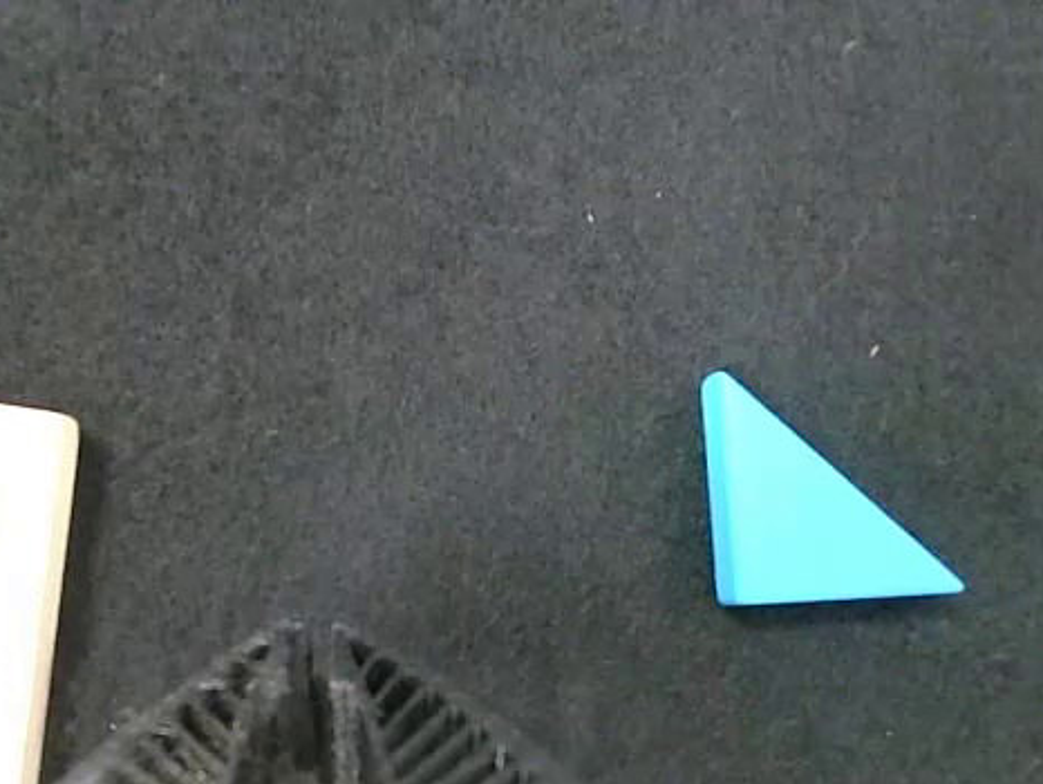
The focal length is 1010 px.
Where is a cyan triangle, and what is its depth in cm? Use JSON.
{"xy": [795, 527], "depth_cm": 14.7}
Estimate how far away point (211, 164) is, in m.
0.154
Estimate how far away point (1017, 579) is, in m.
0.158
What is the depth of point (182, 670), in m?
0.150
